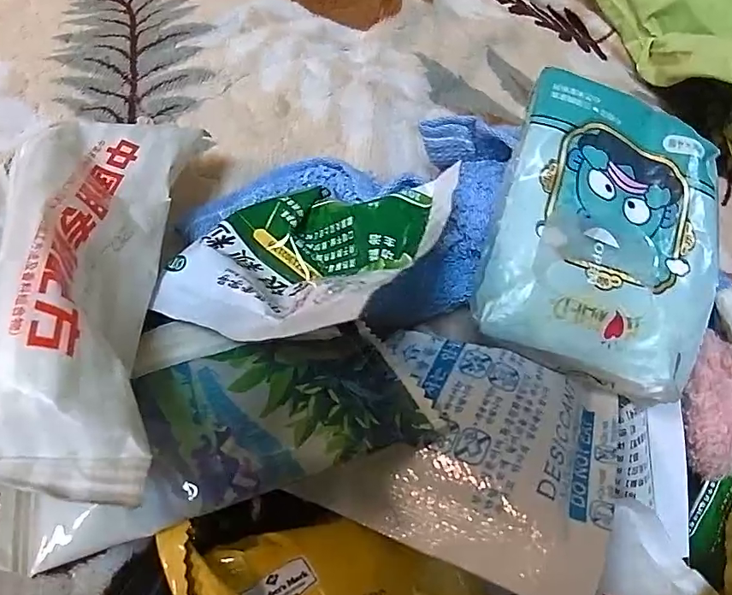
Which is farther from the spot the photo was taken from, pixel (504, 337) or pixel (540, 544)?
Pixel (504, 337)
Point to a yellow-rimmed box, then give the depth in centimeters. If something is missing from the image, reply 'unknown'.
unknown
What is the distance between the camera and the teal tissue pack at pixel (600, 232)? Use centimeters. If something is missing from the image, reply 'unknown'.
11.3 cm
Give the pixel coordinates of the desiccant pouch. If something is missing from the image, reply 'unknown'.
(513, 465)
Depth estimate for the white red-lettered packet, please. Use centimeters. If something is missing from the image, reply 'unknown'.
7.2 cm
Find a leaf-patterned blanket. Give the pixel, then the depth in centimeters. If something is missing from the image, reply 'unknown'.
(275, 46), 21.1 cm
